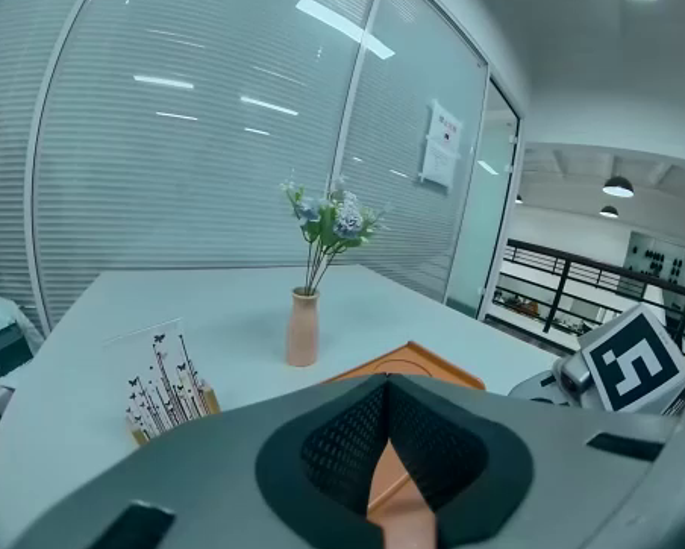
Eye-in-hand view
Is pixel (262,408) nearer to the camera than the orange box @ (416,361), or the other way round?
pixel (262,408)
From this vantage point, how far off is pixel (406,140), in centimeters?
106.6
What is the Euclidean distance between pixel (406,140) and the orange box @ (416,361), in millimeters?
1153
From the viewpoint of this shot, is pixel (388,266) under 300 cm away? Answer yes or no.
yes
